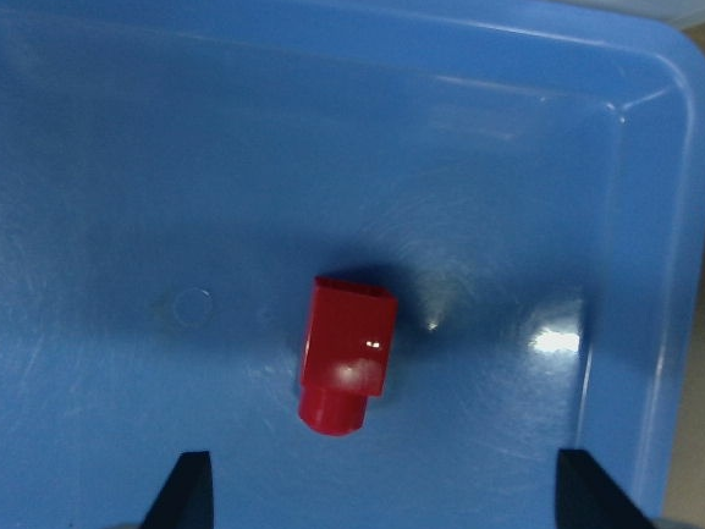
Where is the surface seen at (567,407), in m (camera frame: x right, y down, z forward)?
(0.097, 0.064, 0.257)

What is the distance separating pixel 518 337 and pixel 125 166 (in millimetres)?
182

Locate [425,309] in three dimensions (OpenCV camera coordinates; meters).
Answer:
(0.032, 0.020, 0.245)

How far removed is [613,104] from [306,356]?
0.556ft

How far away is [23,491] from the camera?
9.22 inches

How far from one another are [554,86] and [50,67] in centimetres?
20.5

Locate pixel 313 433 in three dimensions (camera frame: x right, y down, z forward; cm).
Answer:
(-1.7, 7.3, 24.5)

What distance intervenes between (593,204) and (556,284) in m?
0.038

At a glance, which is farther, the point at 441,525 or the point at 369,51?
the point at 441,525

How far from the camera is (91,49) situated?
22.0 cm

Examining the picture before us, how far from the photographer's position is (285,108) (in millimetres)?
231

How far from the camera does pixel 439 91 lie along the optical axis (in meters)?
0.236

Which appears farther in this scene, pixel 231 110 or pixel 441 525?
pixel 441 525

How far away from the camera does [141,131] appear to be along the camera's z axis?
0.225 m

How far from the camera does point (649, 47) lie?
0.693ft

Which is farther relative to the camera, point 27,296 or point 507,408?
point 507,408

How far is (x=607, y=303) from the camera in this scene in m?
0.251

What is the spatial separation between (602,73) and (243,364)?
189 mm

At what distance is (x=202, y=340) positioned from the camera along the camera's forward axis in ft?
0.775

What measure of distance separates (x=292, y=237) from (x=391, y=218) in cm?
4.3

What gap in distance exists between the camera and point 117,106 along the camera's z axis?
8.80 inches
